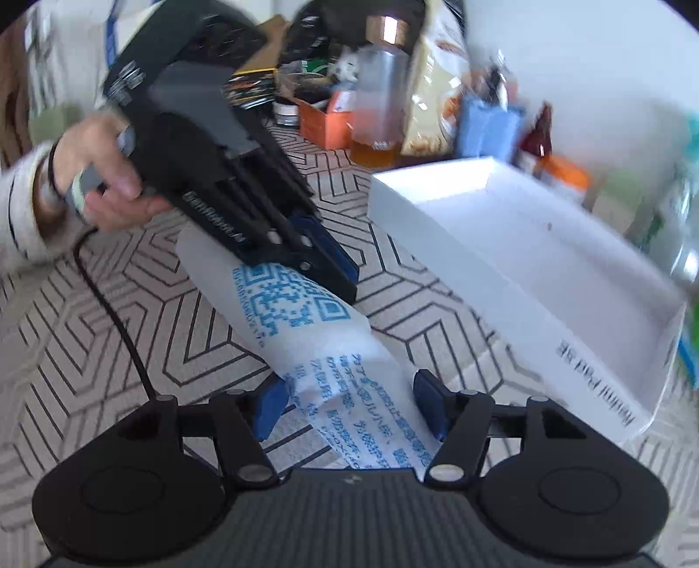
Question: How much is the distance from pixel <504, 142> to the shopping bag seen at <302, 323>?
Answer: Approximately 335 mm.

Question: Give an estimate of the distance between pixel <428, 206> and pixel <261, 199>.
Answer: About 191 mm.

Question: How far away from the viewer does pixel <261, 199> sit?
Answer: Estimated at 157 mm.

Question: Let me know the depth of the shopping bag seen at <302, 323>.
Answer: It's roughly 137 mm from the lens.

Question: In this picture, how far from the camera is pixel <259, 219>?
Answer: 152 mm or so.

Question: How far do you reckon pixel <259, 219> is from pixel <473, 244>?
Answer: Roughly 182 mm in a straight line.

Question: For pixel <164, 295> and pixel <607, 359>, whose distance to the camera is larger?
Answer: The farther one is pixel <164, 295>.

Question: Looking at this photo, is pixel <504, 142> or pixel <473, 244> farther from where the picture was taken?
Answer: Pixel <504, 142>, I'd say.

